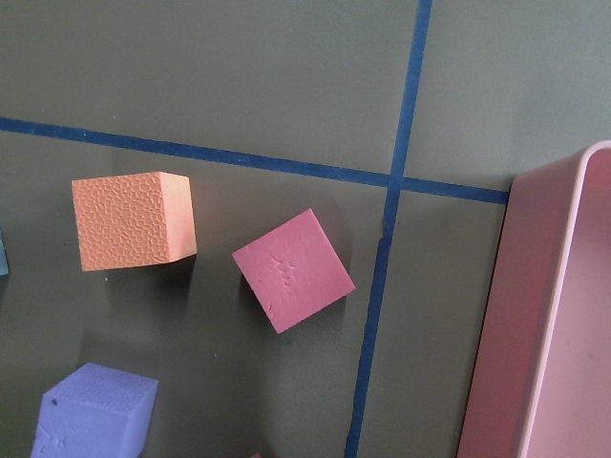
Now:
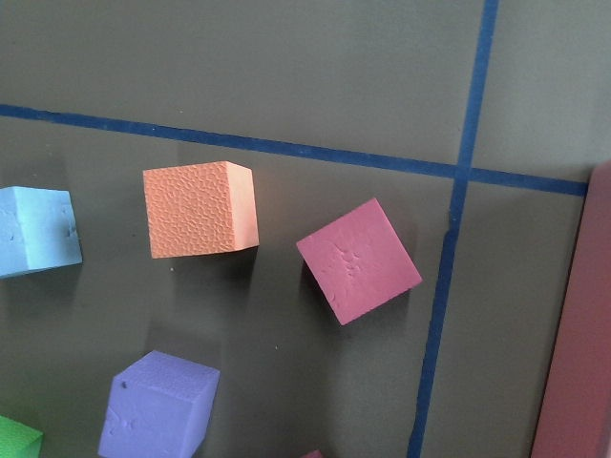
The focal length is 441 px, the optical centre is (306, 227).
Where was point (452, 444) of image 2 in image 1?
[386, 441]
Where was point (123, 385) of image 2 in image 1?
[54, 403]
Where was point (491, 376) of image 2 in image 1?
[422, 375]
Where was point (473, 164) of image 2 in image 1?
[405, 174]
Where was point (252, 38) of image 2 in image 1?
[188, 44]
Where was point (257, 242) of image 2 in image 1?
[195, 251]
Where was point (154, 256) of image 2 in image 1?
[84, 268]
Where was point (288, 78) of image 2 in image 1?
[225, 86]
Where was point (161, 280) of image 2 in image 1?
[95, 290]
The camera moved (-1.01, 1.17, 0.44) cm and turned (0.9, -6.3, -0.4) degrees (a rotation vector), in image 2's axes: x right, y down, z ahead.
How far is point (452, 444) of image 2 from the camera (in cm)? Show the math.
Match in image 1: (386, 441)
Lens distortion: small
Without the rotation = (386, 441) rotated by (-0.9, 6.3, 0.4) degrees = (437, 456)
Parallax in x = 437 - 452 = -15 px
Pixels from centre = 437 - 306 = 131 px
Depth = (focal length × move right - pixels from centre × move ahead) / parallax = (441 × (-1.01) - 131 × 0.44) / (-15) = (-445.41 - 57.64) / (-15) = -503.05 / (-15) = 33.5 cm
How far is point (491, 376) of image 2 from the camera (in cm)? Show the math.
Match in image 1: (422, 375)
Lens distortion: small
Without the rotation = (422, 375) rotated by (-0.9, 6.3, 0.4) degrees = (475, 389)
Parallax in x = 475 - 491 = -16 px
Pixels from centre = 475 - 306 = 169 px
Depth = (focal length × move right - pixels from centre × move ahead) / parallax = (441 × (-1.01) - 169 × 0.44) / (-16) = (-445.41 - 74.36) / (-16) = -519.77 / (-16) = 32.5 cm
